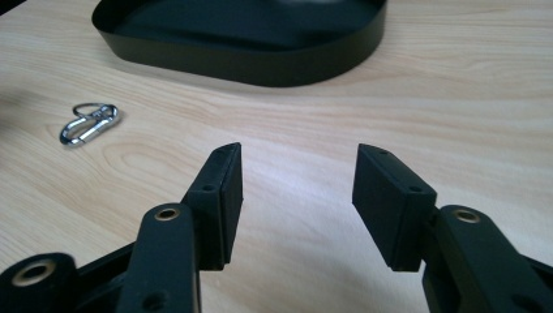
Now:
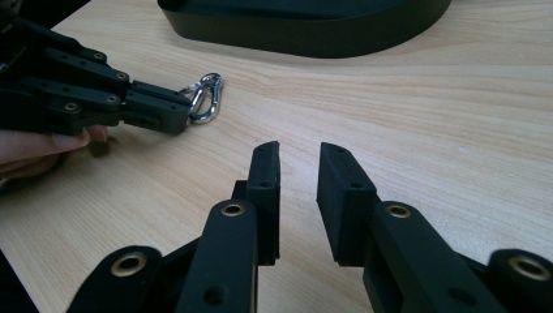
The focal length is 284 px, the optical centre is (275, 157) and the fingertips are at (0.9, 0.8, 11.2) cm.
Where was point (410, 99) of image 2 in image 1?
[352, 130]
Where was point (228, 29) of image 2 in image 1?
[173, 54]
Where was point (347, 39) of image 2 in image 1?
[292, 70]
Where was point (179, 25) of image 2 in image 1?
[117, 46]
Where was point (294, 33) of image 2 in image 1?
[241, 62]
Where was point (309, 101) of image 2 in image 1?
[258, 131]
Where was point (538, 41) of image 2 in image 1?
[454, 77]
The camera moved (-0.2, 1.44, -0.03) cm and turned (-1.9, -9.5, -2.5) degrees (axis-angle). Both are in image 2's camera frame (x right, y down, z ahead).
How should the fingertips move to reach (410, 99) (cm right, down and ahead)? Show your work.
Match in image 1: (352, 130)
Lens distortion: small
Corrected for the turn = (352, 130) rotated by (1.9, 9.5, 2.5) degrees = (407, 123)
Disparity in y = 123 − 99 = 24 px
Pixels from centre = 123 − 157 = -34 px
Depth = (focal length × move down − pixels from centre × move ahead) / disparity = (284 × 1.44 − (-34) × (-0.03)) / 24 = (408.96 − 1.02) / 24 = 407.94 / 24 = 17.0 cm
Right of the camera = (x − centre x) × depth / focal length = (410 − 275) × 17.0 / 284 = 8.1 cm
Down from the camera = (y − centre y) × depth / focal length = (99 − 157) × 17.0 / 284 = -3.5 cm
From the fingertips = (right, down, depth) − fingertips = (8.1, -3.5, 17.0) − (0.9, 0.8, 11.2) = (7.2, -4.3, 5.8) cm
Between the fingers? no
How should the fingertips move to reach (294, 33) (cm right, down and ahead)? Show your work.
Match in image 1: (241, 62)
Lens distortion: small
Corrected for the turn = (241, 62) rotated by (1.9, 9.5, 2.5) degrees = (293, 52)
Disparity in y = 52 − 33 = 19 px
Pixels from centre = 52 − 157 = -105 px
Depth = (focal length × move down − pixels from centre × move ahead) / disparity = (284 × 1.44 − (-105) × (-0.03)) / 19 = (408.96 − 3.15) / 19 = 405.81 / 19 = 21.4 cm
Right of the camera = (x − centre x) × depth / focal length = (294 − 275) × 21.4 / 284 = 1.4 cm
Down from the camera = (y − centre y) × depth / focal length = (33 − 157) × 21.4 / 284 = -9.3 cm
From the fingertips = (right, down, depth) − fingertips = (1.4, -9.3, 21.4) − (0.9, 0.8, 11.2) = (0.5, -10.1, 10.2) cm
Between the fingers? no
